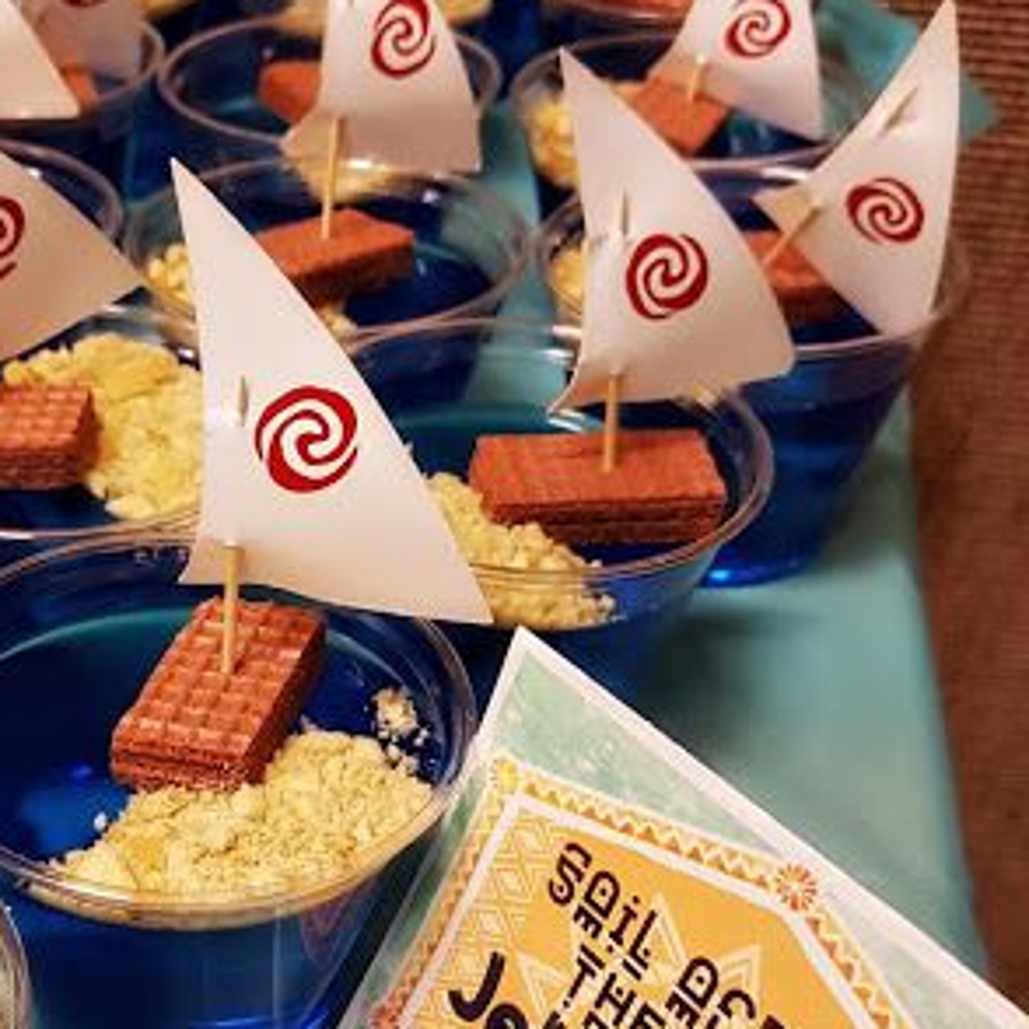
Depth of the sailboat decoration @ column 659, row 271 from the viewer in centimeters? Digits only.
42.6
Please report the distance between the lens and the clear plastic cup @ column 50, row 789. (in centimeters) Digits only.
40.0
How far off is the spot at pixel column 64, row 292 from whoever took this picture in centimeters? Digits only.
45.1
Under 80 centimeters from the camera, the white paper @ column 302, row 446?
Yes.
